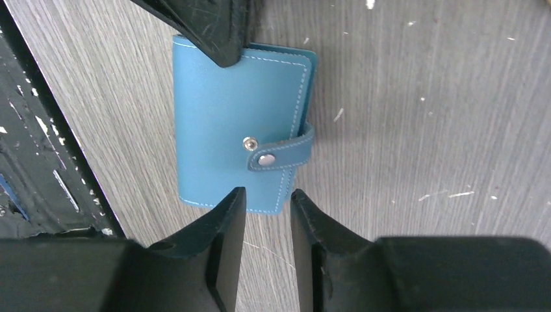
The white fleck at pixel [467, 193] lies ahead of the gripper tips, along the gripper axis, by 0.029 meters.
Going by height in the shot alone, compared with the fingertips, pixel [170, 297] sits lower.
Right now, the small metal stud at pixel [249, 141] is 0.029 meters from the gripper tips.
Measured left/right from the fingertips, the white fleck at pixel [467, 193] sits 0.146 meters right.
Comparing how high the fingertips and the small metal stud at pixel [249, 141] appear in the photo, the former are lower.
